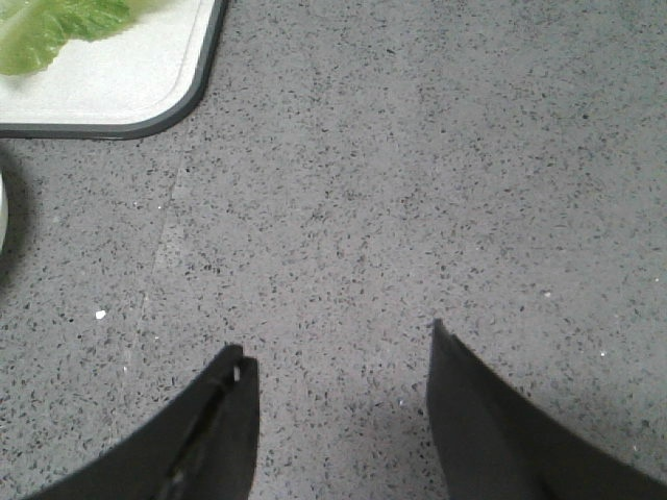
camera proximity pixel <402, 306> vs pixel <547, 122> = pixel <402, 306>
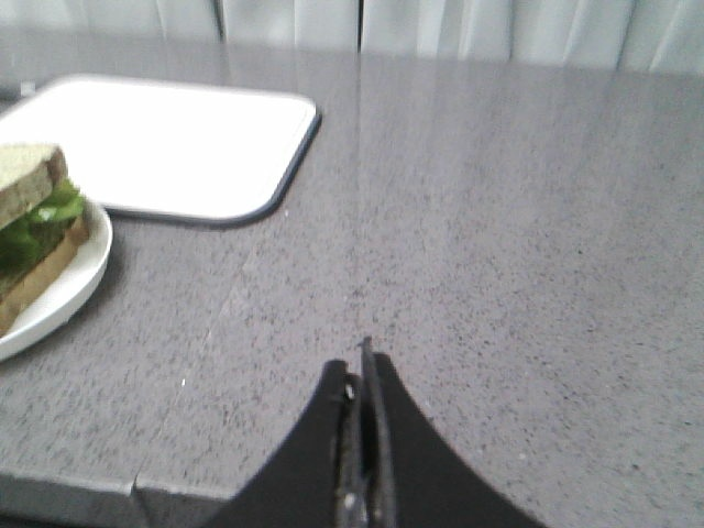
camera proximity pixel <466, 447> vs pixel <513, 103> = pixel <466, 447>
